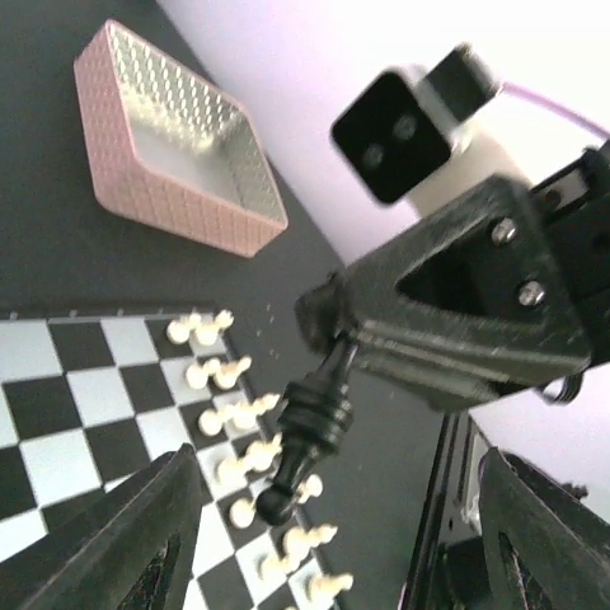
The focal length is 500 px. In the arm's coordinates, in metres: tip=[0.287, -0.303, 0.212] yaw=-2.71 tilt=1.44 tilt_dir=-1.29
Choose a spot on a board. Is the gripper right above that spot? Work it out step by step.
Board: at (55, 403)
Going straight down, the gripper lands at: (267, 518)
Gap right in the image ~ -0.018 m
Gap up in the image ~ 0.113 m
Image right, in the arm's axes = (cos(yaw), sin(yaw)) = (cos(-2.71), sin(-2.71)) = (-0.908, -0.418)
Image up, in the arm's axes = (-sin(yaw), cos(yaw)) = (0.418, -0.908)
Move = gap right * image right + gap up * image up = -0.018 * (-0.908, -0.418) + 0.113 * (0.418, -0.908) = (0.064, -0.095) m
New position = tip + move = (0.287, -0.303) + (0.064, -0.095) = (0.351, -0.398) m
Length of the move = sqrt(0.064**2 + (-0.095)**2) = 0.115 m
Lined up (within 0.02 m)? 0.115 >= 0.02, so no
